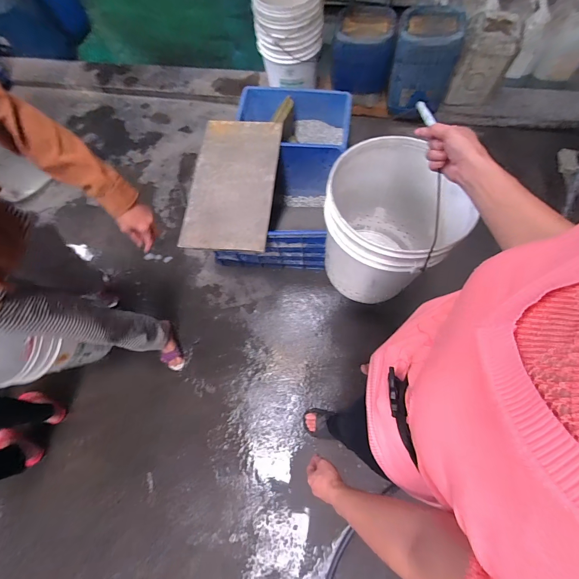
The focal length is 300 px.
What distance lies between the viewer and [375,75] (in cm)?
154.3

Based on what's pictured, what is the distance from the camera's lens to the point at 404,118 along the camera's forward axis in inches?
62.94

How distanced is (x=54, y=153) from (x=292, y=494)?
126.2 centimetres

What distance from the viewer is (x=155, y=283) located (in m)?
1.494

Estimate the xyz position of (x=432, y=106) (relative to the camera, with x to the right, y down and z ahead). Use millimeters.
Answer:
(736, -939, 1535)

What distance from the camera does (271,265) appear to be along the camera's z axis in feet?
4.624

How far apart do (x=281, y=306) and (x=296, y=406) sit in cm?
43.7

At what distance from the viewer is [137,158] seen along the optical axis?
1.752 metres

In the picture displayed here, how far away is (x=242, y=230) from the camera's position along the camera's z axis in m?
1.099

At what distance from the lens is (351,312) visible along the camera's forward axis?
1.362 metres

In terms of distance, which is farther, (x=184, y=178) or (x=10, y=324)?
(x=184, y=178)

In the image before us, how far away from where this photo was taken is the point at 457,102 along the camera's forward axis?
59.77 inches

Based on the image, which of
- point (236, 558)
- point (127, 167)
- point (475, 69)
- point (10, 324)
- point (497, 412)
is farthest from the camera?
point (127, 167)

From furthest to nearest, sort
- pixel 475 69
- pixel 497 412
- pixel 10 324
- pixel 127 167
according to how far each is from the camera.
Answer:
pixel 127 167
pixel 475 69
pixel 10 324
pixel 497 412

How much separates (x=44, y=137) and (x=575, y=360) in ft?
2.512

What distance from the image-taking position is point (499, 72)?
4.684 feet

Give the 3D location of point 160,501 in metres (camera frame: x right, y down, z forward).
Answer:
(-0.505, 0.832, 1.173)

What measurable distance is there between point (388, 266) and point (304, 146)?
83.2 centimetres

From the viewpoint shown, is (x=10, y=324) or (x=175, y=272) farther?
(x=175, y=272)

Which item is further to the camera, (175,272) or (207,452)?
(175,272)

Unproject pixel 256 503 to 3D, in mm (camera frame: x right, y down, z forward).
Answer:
(-127, 818, 1144)

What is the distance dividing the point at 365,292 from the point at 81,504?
1.394m

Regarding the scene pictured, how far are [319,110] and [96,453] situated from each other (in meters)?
1.941
